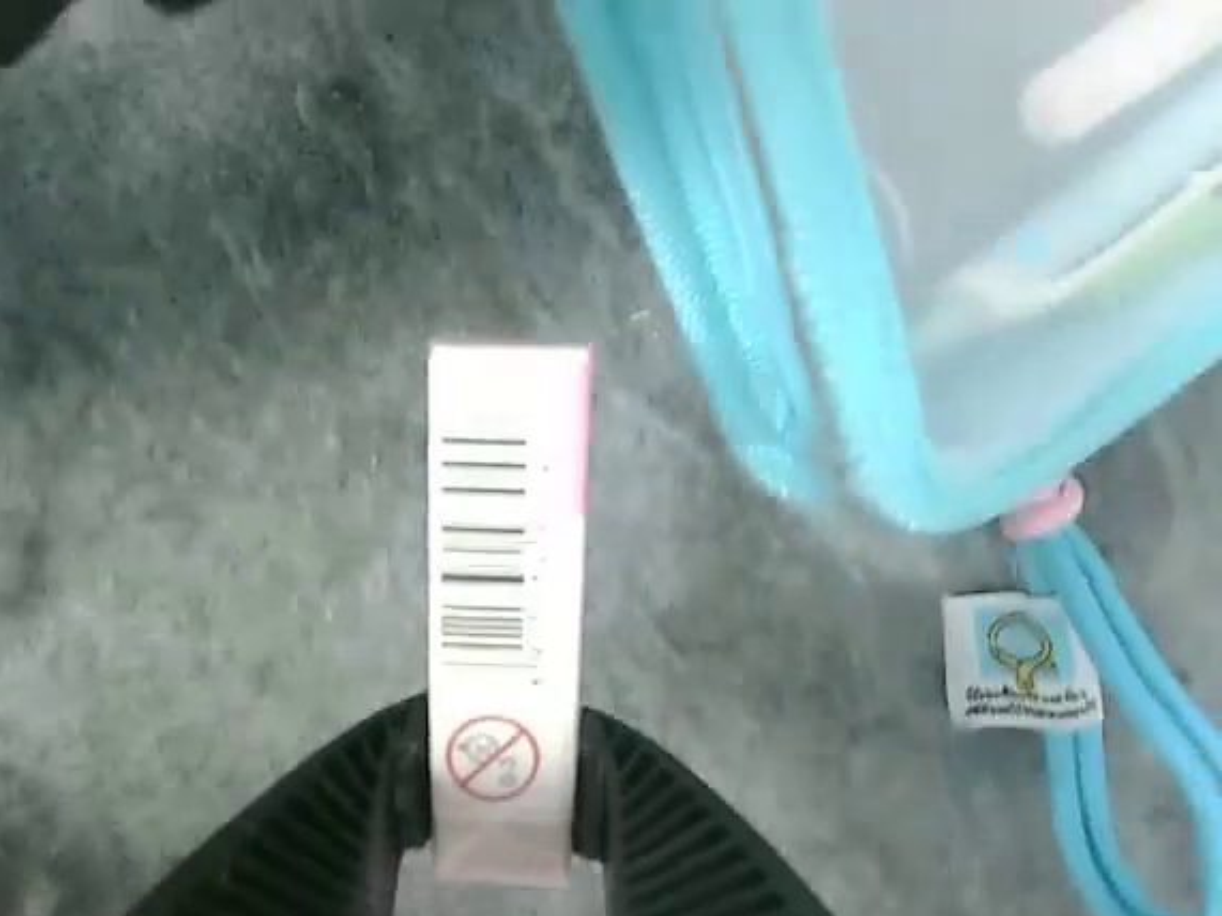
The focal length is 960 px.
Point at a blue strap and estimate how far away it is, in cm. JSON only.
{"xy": [1079, 825], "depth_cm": 21.9}
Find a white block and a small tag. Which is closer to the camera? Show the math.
White block: pixel (508, 557), depth ≈ 10.3 cm
Small tag: pixel (1021, 664), depth ≈ 20.7 cm
Compare the depths: 10.3 < 20.7
Closer: white block
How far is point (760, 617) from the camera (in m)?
0.202
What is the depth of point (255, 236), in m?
0.174
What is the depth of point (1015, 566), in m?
0.199
